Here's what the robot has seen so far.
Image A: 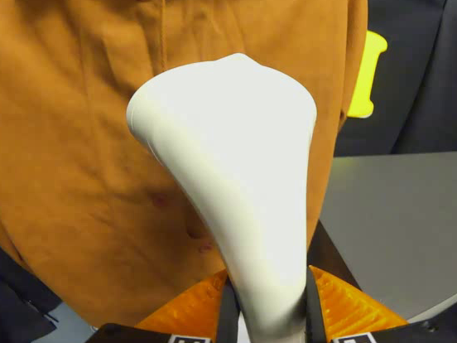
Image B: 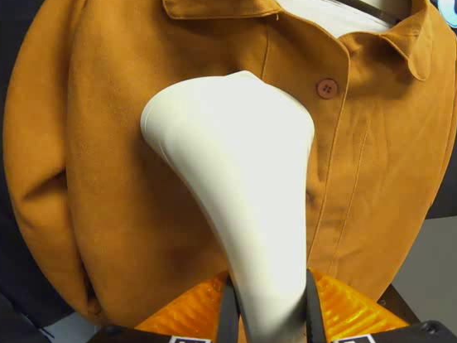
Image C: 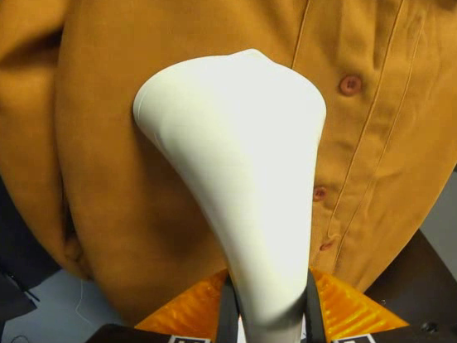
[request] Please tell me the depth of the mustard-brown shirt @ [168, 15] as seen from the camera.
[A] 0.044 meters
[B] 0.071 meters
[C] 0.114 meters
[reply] C
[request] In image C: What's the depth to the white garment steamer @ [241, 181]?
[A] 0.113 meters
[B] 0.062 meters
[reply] A
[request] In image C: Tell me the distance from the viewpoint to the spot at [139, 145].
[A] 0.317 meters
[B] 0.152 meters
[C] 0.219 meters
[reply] B
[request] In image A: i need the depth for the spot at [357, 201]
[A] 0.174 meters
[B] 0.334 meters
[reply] B
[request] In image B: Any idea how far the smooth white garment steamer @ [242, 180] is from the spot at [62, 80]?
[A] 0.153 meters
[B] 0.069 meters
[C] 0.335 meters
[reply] A
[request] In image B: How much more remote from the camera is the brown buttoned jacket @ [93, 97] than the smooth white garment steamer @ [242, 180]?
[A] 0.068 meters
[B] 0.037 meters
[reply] B
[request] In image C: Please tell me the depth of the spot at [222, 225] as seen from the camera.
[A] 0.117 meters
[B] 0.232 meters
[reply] A
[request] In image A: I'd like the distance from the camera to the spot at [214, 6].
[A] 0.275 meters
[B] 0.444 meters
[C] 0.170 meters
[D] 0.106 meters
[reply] C
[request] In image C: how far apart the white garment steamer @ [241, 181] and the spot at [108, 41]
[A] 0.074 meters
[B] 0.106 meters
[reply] B
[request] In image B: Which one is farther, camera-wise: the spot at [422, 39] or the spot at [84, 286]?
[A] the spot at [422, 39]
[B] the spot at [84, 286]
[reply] B
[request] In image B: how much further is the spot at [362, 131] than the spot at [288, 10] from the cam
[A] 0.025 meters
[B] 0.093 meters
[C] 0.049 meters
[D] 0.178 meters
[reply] C
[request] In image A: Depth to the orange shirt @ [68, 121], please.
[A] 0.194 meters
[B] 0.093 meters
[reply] A
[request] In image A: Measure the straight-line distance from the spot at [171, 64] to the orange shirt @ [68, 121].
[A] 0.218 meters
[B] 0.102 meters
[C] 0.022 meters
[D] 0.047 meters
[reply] B
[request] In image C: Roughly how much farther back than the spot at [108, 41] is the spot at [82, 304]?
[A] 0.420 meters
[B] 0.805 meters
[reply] B
